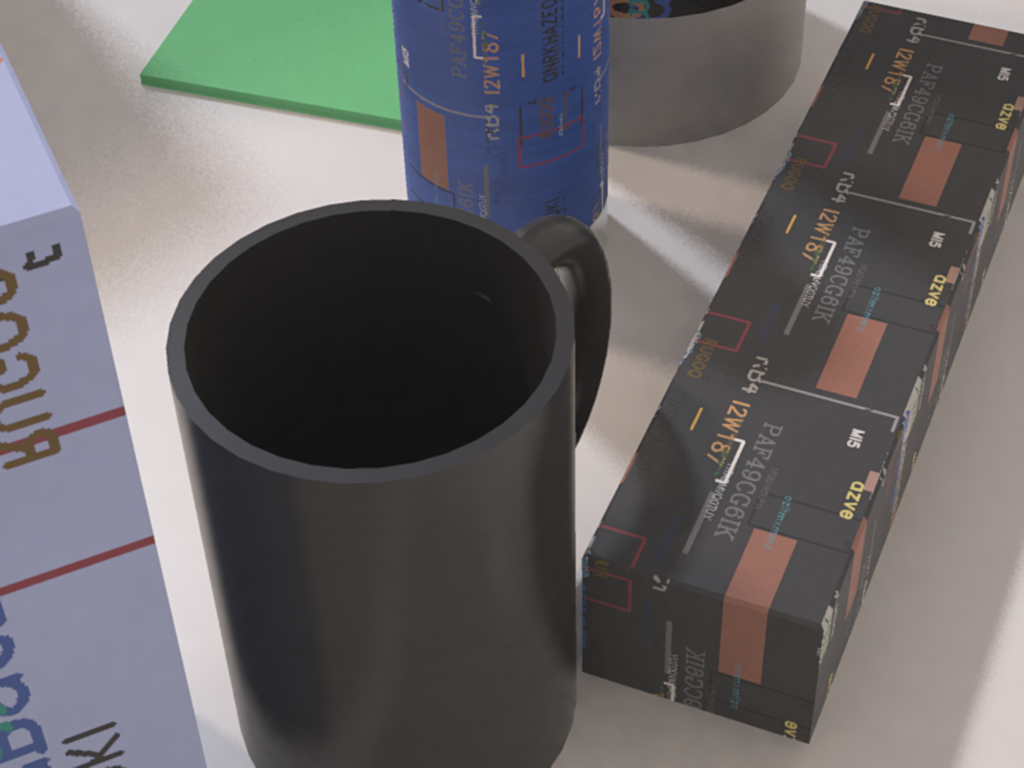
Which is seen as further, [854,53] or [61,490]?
[854,53]

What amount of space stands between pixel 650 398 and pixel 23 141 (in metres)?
0.226

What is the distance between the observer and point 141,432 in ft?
1.527

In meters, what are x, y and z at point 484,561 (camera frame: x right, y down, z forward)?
(-0.005, 0.029, 0.339)

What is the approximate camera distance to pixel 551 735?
393 millimetres

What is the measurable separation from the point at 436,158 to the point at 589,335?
7.8 cm

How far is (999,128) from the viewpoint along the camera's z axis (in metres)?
0.475

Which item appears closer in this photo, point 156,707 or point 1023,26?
point 156,707

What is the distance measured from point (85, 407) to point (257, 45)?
0.299m

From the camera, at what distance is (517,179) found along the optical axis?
466mm

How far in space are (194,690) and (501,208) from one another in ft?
0.433

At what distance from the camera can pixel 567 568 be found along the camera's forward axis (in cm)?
36.9

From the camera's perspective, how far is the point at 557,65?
1.466 feet

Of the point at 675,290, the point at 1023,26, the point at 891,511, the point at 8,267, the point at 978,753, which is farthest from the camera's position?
the point at 1023,26

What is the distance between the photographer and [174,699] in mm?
328

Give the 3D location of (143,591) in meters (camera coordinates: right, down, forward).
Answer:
(-0.055, 0.031, 0.309)

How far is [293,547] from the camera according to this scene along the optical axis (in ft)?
1.090
